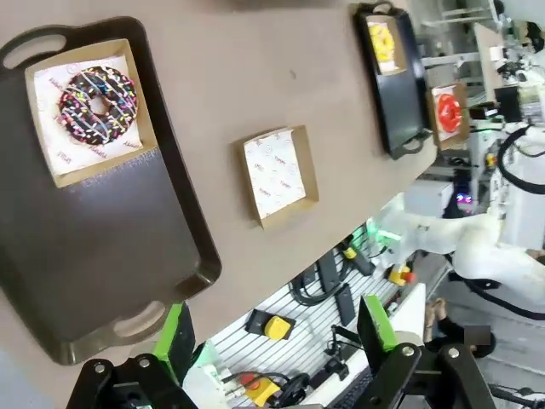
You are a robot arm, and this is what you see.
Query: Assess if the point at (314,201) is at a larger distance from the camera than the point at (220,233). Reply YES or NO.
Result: YES
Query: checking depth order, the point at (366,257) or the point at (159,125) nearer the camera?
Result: The point at (159,125) is nearer the lens.
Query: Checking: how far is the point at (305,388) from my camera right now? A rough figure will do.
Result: That's 82 cm.
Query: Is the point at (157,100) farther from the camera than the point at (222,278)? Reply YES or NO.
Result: NO
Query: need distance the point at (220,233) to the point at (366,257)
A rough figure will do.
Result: ~61 cm
